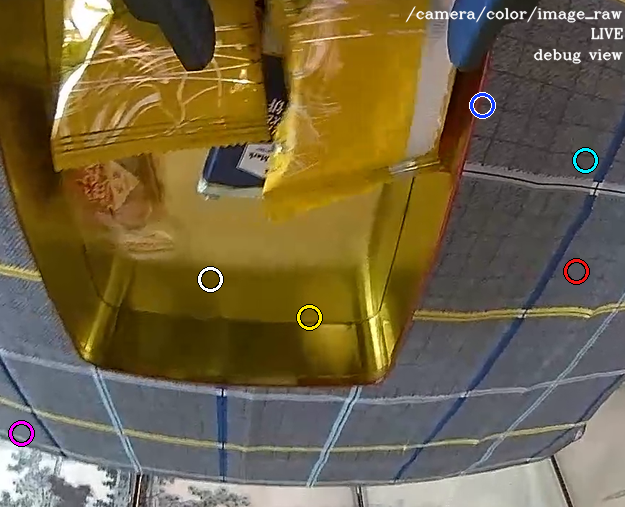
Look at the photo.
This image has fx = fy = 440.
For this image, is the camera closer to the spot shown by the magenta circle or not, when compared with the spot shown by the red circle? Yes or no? No.
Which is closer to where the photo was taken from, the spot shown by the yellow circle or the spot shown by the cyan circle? spot shown by the cyan circle
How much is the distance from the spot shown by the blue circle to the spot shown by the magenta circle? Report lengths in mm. 575
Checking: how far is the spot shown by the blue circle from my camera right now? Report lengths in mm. 184
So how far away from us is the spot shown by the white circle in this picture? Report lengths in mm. 246
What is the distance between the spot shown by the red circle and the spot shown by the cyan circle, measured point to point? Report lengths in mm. 92
